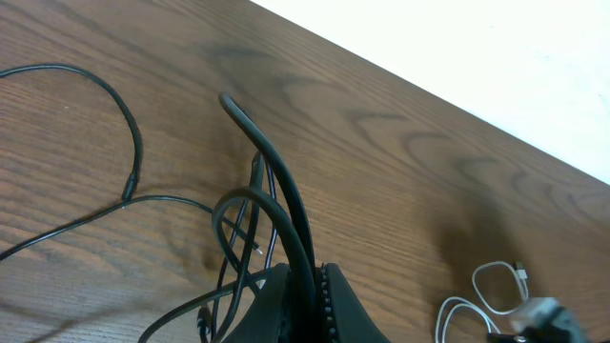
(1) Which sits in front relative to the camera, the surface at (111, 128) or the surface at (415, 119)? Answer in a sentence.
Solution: Pretty sure it's the surface at (111, 128).
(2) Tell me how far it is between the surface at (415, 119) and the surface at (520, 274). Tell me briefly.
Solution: Roughly 30.5cm.
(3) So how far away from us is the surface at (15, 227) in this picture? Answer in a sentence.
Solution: The surface at (15, 227) sits about 25.9cm away.
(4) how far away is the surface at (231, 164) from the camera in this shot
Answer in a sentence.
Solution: Its depth is about 34.5cm.
